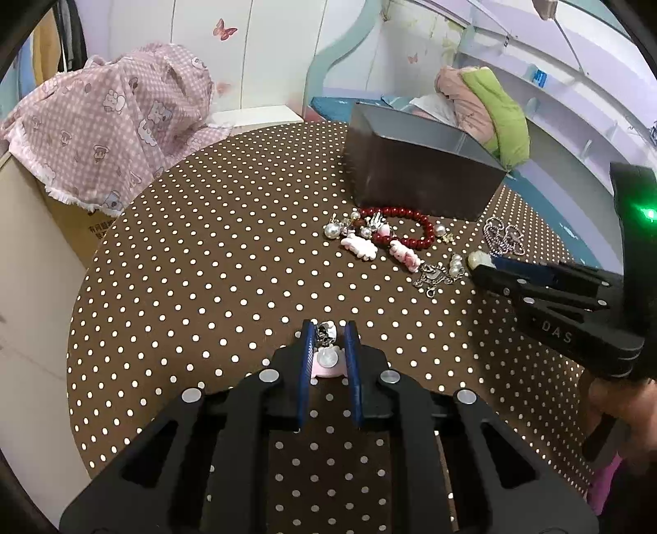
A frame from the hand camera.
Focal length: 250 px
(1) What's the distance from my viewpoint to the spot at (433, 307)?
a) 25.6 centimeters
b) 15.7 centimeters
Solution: b
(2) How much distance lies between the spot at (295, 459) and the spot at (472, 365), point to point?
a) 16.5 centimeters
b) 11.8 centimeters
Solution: b
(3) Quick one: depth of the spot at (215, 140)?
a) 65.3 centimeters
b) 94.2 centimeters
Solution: b
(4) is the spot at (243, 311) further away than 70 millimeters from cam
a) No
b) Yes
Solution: b
